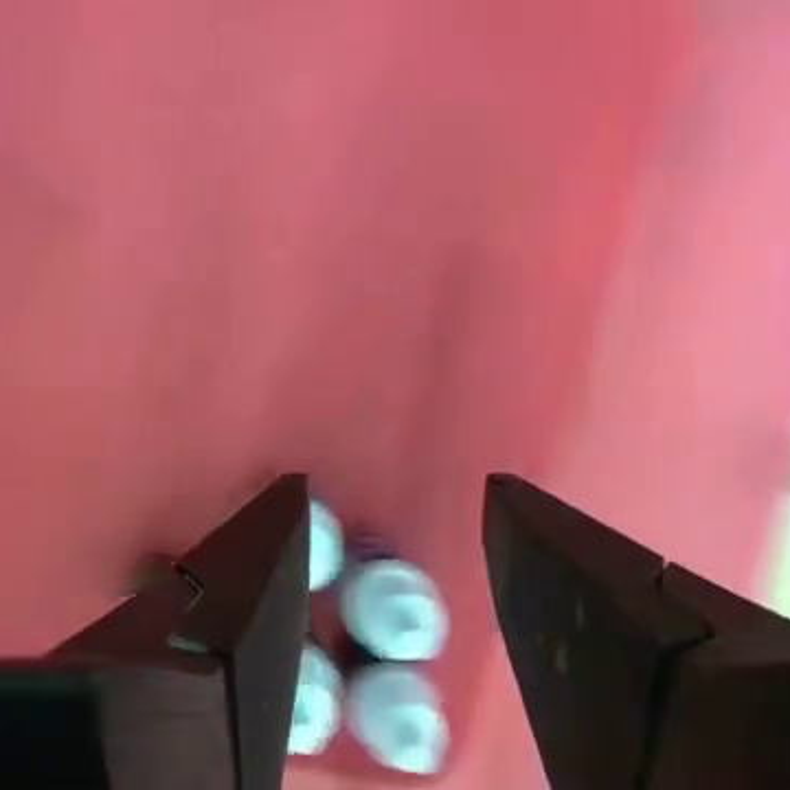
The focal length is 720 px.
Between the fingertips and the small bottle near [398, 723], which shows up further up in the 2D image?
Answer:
the fingertips
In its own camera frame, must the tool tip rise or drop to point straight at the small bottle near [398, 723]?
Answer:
down
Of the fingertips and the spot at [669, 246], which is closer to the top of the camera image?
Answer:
the spot at [669, 246]
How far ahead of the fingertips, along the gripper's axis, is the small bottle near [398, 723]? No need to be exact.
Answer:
17mm
